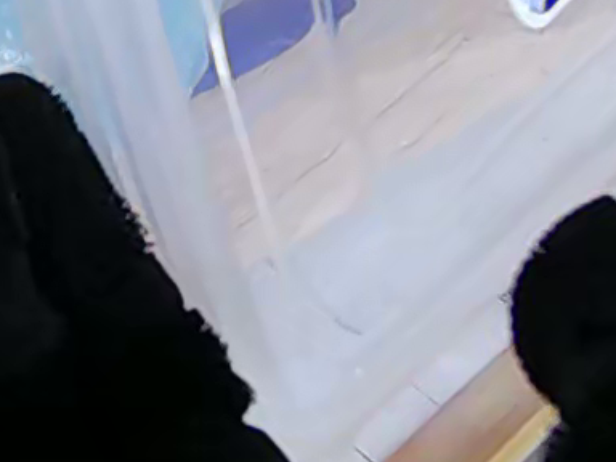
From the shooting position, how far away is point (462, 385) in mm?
501

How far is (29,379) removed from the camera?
0.09 meters

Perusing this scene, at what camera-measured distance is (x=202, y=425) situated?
10.5 centimetres

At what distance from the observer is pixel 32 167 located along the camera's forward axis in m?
0.11

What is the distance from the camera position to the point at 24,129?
0.11 metres

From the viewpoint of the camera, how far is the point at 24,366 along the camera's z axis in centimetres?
9.3
